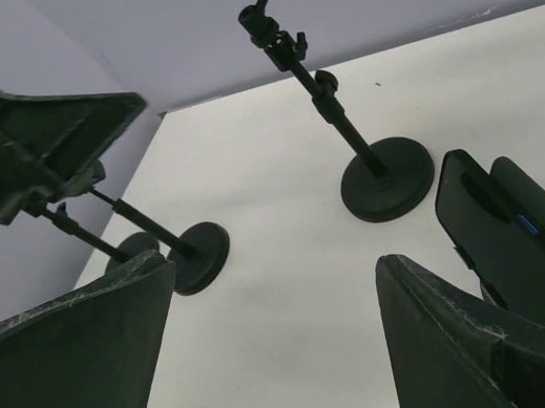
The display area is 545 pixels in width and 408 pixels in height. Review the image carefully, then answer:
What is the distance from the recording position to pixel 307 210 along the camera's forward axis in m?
0.581

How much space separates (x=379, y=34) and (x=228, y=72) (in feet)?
0.989

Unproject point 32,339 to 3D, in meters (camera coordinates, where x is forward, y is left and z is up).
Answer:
(0.073, 0.039, -0.022)

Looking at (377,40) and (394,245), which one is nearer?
(394,245)

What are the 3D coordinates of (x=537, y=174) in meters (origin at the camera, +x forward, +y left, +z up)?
(0.426, -0.254, 0.028)

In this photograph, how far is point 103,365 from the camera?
92 mm

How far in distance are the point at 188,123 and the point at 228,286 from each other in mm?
436

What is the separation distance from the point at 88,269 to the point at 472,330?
2.757 feet

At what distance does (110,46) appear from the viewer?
2.921 ft

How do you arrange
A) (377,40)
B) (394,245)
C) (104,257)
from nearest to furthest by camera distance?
(394,245) < (377,40) < (104,257)

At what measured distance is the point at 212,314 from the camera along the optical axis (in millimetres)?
577

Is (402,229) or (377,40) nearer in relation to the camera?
(402,229)

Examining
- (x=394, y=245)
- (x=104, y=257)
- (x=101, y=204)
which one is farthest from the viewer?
(x=101, y=204)

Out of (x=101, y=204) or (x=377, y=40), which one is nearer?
(x=377, y=40)

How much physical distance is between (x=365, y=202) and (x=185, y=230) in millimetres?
319

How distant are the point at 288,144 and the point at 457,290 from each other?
1.929 ft

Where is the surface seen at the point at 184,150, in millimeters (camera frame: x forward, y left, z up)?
(860, 166, 101)

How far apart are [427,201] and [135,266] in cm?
41.4

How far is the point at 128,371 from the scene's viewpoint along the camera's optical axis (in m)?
0.107

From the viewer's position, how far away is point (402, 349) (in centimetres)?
11.8

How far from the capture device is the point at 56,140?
0.955 feet

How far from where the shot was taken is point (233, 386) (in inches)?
19.54

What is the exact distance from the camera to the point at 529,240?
278 millimetres
